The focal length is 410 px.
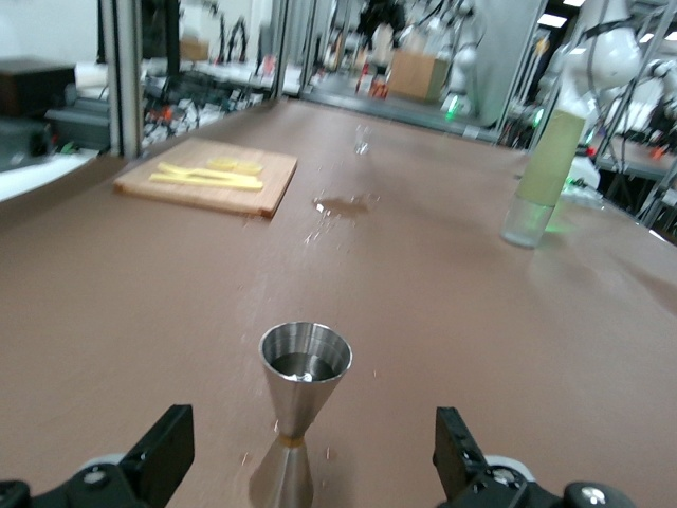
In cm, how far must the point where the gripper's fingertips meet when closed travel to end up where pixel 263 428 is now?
15.6

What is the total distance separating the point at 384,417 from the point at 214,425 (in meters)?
0.132

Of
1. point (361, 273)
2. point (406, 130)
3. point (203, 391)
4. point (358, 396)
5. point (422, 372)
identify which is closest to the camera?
point (203, 391)

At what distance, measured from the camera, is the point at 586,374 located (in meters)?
0.435

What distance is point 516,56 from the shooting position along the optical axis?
2.322 m

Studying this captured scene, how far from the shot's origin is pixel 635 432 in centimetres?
37.0

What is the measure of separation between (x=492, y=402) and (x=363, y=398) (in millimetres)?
122

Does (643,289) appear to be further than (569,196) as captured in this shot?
No

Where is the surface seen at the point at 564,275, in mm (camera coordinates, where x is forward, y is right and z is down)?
(656, 358, 28)

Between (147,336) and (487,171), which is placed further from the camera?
(487,171)

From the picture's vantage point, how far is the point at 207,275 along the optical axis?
1.510 feet

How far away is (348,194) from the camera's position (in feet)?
2.672

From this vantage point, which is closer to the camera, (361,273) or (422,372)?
(422,372)

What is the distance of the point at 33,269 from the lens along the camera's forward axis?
0.412 meters

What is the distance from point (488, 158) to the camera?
148.1 centimetres

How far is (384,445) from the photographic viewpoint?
30.7cm

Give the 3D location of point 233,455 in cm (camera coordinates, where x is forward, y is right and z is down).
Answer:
(27.6, -7.4, 13.3)

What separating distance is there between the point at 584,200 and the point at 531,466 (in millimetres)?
1000

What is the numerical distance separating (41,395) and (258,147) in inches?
31.52

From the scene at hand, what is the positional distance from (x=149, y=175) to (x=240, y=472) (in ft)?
1.743

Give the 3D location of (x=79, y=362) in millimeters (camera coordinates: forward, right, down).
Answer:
(320, -206, 82)

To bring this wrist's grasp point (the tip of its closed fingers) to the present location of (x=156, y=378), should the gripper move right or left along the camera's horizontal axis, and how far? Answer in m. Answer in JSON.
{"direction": "left", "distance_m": 0.136}

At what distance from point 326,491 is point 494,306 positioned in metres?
0.343

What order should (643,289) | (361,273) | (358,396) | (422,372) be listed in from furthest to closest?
(643,289) → (361,273) → (422,372) → (358,396)

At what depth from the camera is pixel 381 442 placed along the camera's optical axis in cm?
30.8

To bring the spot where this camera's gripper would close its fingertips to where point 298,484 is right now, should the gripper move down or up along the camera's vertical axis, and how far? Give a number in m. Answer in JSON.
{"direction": "down", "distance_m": 0.072}

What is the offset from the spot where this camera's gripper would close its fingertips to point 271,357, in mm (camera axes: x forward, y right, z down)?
(44, -26, -12)
